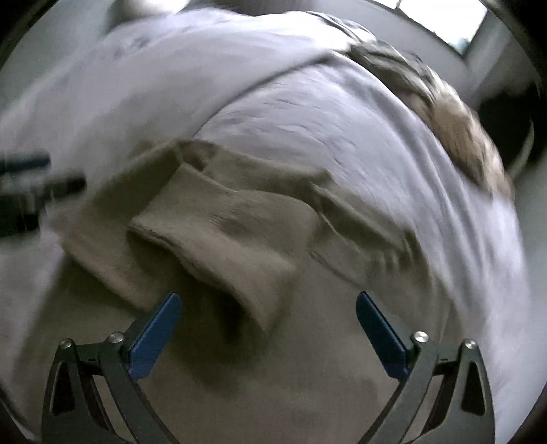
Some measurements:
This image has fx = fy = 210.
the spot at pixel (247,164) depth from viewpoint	200 mm
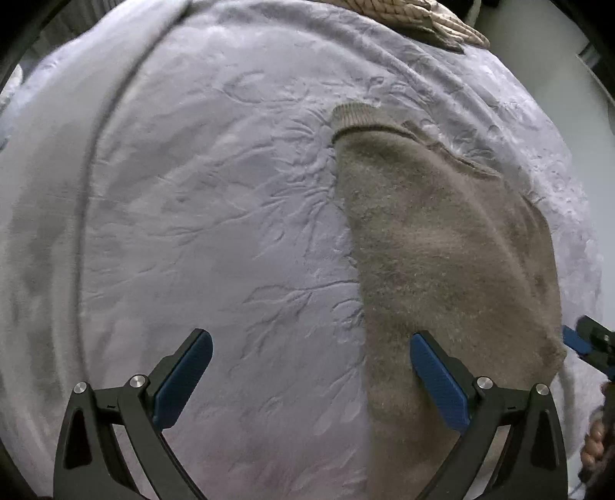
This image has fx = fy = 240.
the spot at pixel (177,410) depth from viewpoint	66 mm
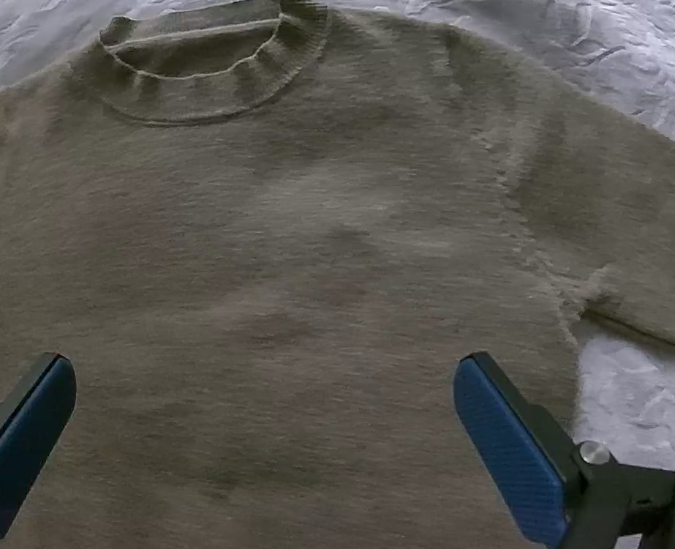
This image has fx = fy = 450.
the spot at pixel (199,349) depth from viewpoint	223 mm
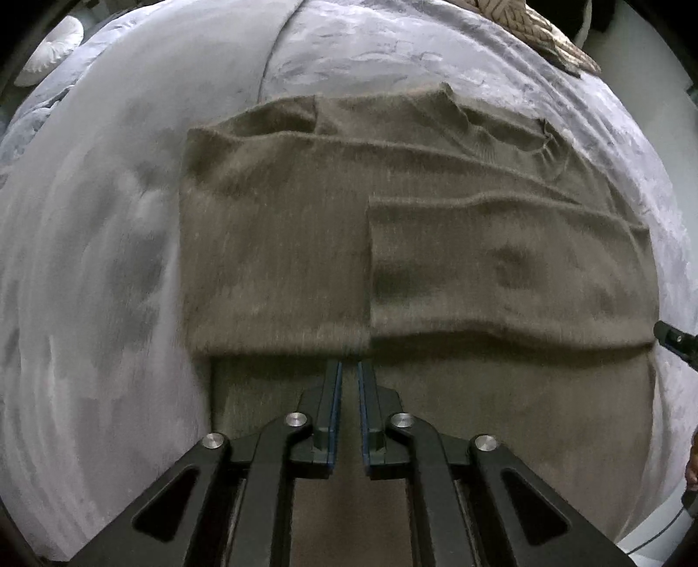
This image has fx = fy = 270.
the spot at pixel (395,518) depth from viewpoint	107 mm
